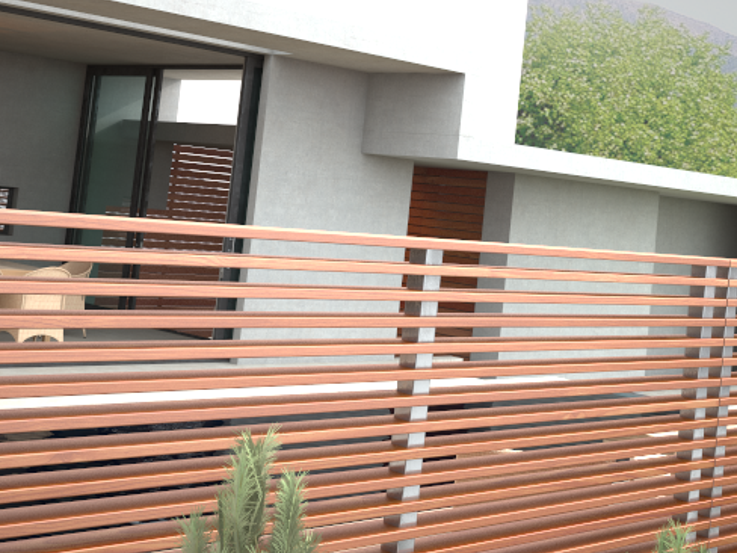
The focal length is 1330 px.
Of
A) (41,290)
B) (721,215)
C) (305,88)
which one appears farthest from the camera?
(721,215)

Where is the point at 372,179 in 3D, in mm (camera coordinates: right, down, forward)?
(43, -1116, 15381)

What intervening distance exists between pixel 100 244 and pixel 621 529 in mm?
13054

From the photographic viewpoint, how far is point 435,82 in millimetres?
14392

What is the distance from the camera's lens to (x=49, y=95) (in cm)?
1784

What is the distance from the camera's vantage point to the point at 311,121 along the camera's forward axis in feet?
48.1

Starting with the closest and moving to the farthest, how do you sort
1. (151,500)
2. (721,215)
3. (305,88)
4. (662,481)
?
1. (151,500)
2. (662,481)
3. (305,88)
4. (721,215)

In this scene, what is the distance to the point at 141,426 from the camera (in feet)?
34.4

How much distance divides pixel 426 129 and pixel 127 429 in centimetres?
549

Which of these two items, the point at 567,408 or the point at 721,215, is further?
the point at 721,215

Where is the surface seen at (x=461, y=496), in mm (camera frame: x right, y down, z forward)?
(322, 739, 4701)

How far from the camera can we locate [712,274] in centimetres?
574

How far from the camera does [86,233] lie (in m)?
18.0

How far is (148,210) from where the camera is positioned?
19.6m

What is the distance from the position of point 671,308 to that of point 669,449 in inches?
684

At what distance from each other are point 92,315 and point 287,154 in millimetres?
10917

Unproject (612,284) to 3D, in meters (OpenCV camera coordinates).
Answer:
(3.43, 0.12, 18.80)

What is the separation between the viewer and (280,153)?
47.3 ft

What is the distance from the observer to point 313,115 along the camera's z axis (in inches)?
577

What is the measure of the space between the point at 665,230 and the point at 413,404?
1837 cm

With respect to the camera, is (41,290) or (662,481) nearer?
(41,290)

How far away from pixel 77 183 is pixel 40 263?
1139mm
